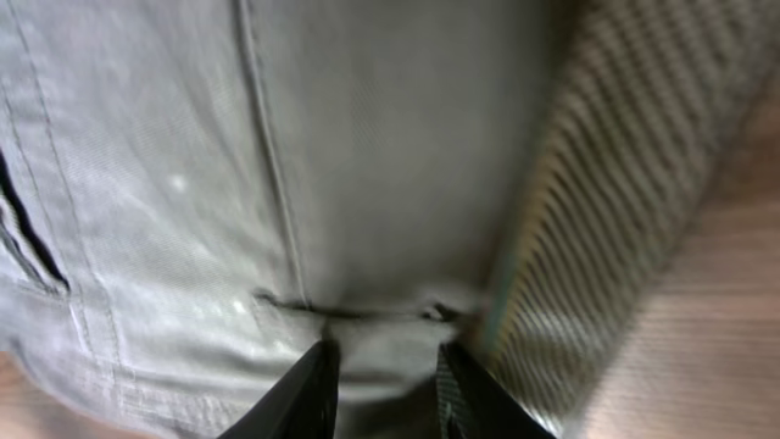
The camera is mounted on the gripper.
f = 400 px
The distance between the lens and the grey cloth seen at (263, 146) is 3.8 inches.
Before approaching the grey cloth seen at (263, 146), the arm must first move 1.2 inches left and 1.8 inches up.
